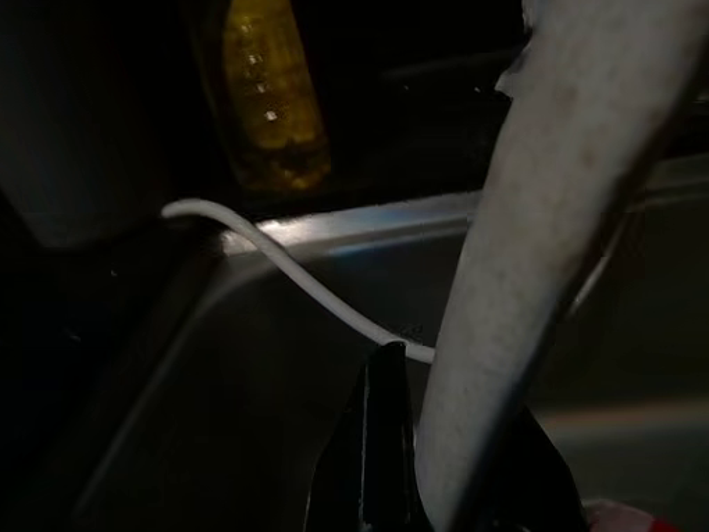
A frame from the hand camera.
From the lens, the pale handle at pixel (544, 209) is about 5.5 centimeters away.
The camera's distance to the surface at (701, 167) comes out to 35.5 centimeters.
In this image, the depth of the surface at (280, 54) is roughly 39.6 centimeters.
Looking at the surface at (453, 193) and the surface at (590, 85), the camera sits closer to the surface at (590, 85).
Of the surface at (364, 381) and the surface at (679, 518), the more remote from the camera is the surface at (679, 518).
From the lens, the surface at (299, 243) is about 40.4 centimeters away.
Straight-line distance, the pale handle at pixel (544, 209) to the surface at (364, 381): 4.3 centimeters.
